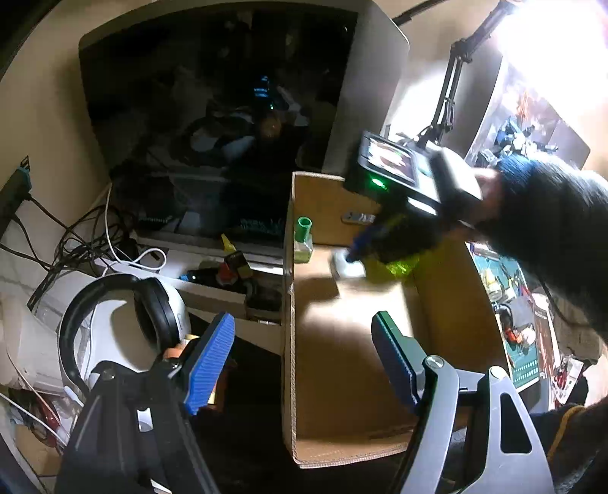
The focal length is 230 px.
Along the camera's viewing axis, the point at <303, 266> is 42cm out.
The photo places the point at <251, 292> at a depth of 41cm.
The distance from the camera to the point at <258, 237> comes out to 49cm.
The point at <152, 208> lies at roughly 53cm from the camera.
